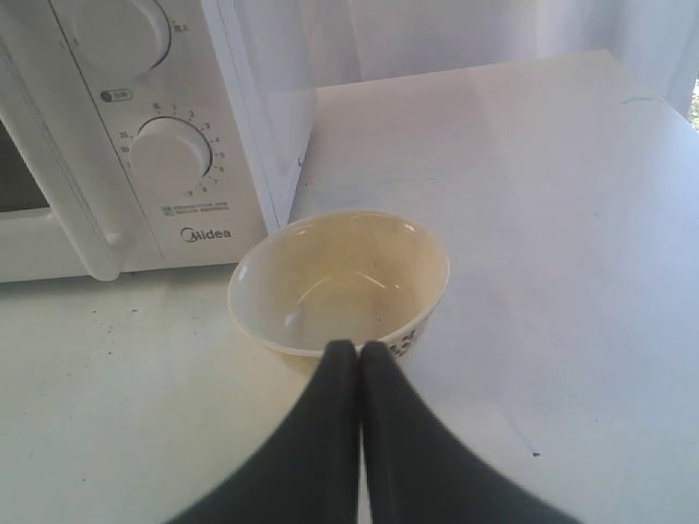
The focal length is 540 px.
which nearer the spot at pixel column 138, row 495 vs the bowl seen at column 340, row 282: spot at pixel column 138, row 495
est. distance the spot at pixel column 620, row 255 to the bowl seen at column 340, row 282 (centimetres): 20.3
the spot at pixel column 454, row 129 farther than the spot at pixel column 620, row 255 by (centimetres): 20.6
